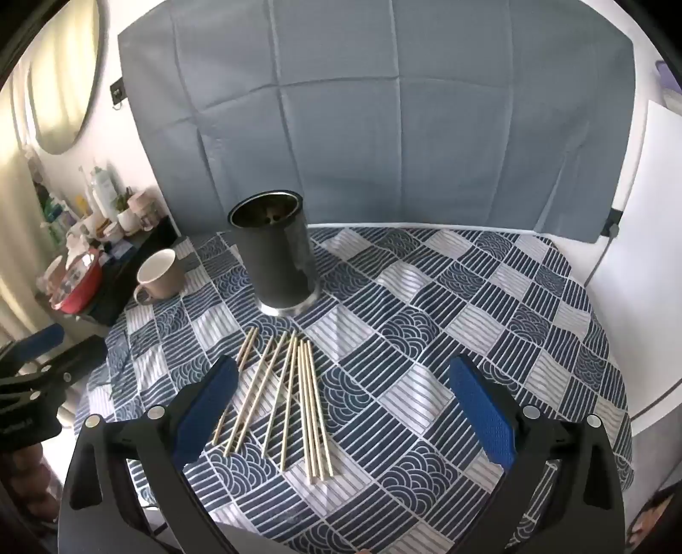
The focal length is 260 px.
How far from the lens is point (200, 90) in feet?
1.173

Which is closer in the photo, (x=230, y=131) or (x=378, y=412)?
(x=378, y=412)

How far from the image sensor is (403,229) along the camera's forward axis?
54.1 centimetres

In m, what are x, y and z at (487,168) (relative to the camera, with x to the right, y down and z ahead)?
(0.289, -0.225, 0.419)

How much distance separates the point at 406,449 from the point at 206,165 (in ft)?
2.074

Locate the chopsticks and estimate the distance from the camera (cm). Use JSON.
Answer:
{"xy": [276, 396], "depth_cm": 31.4}

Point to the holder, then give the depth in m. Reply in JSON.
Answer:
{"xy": [277, 251], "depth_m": 0.333}

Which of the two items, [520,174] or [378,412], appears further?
[520,174]

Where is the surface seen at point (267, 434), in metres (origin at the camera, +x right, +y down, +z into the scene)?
(-0.089, 0.185, 0.276)

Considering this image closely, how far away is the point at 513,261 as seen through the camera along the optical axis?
1.486ft

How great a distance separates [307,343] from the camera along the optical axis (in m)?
0.371

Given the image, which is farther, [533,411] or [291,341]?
[291,341]

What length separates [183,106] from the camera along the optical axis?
38.0 centimetres

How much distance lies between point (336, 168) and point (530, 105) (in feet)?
1.356

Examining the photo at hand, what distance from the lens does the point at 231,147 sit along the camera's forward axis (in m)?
0.452

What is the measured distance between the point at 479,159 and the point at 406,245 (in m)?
0.234

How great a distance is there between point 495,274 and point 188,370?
0.563 meters

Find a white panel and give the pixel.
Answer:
(639, 255)

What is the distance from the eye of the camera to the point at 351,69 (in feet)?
1.077

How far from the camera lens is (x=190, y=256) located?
1.834ft
